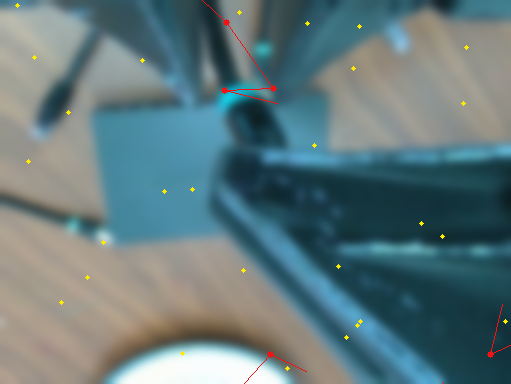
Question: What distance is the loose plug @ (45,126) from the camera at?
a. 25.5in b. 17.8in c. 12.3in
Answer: c

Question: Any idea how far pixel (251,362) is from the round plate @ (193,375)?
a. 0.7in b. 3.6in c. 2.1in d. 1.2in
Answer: c

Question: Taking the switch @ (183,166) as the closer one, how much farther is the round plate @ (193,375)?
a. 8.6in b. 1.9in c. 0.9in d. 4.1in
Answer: d

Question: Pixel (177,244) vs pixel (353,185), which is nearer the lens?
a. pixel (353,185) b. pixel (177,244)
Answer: a

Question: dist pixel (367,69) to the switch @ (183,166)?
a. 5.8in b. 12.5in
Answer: a

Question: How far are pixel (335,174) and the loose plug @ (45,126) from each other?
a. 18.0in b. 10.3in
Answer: b

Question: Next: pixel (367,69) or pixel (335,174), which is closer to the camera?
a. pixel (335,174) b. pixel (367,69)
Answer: a

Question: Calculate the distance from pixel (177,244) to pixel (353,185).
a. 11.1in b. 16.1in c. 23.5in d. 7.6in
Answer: a

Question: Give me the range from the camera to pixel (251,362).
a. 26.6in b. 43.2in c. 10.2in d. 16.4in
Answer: d

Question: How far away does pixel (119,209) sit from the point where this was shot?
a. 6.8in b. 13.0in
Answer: b

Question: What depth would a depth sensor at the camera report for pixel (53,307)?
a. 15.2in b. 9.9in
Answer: a

